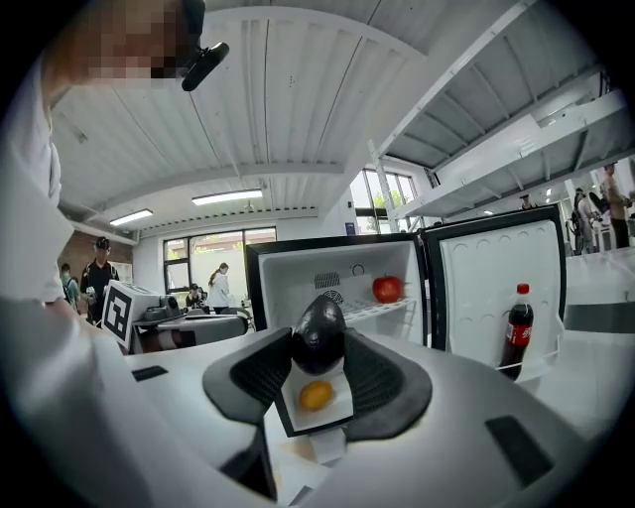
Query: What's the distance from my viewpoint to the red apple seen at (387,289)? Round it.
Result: 0.4 m
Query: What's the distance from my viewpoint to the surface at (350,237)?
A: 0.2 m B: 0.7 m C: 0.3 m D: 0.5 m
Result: C
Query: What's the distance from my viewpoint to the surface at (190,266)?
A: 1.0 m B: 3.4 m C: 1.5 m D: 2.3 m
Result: B
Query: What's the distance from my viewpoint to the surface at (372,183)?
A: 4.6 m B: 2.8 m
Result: A
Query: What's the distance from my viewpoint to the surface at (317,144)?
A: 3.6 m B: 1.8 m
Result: B
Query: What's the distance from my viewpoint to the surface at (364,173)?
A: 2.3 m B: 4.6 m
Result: B
